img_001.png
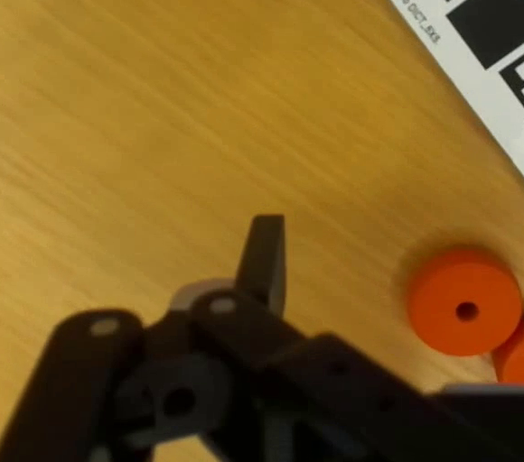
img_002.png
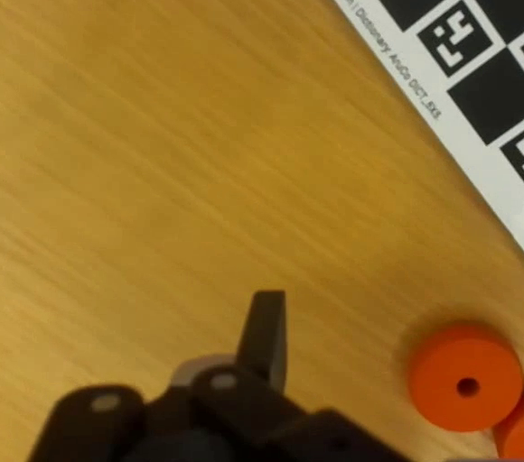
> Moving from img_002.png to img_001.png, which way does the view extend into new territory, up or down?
down
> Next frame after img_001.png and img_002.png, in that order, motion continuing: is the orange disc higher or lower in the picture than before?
lower
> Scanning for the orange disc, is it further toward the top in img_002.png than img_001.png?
no
